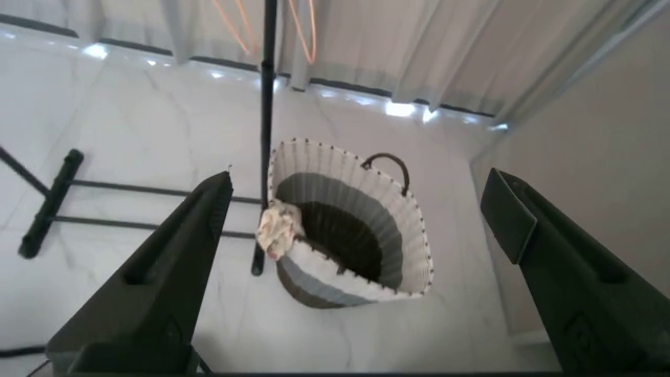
Q1. Between the spot at 616,98 and the spot at 32,250, how far is it (mm)?
A1. 1871 millimeters.

Q2. In terms of distance from the camera, does the spot at 616,98 exceed the spot at 338,132? Reply YES or NO.
A2. NO.

Q3. quick check: the spot at 32,250 or the spot at 203,43 closer to cam?
A3. The spot at 32,250.

Q4. Please report the distance between the lens and the spot at 223,108. [mm]
A4. 1498 millimeters.

Q5. Depth reading at the spot at 27,302 (mm)?
A5. 1002 millimeters.

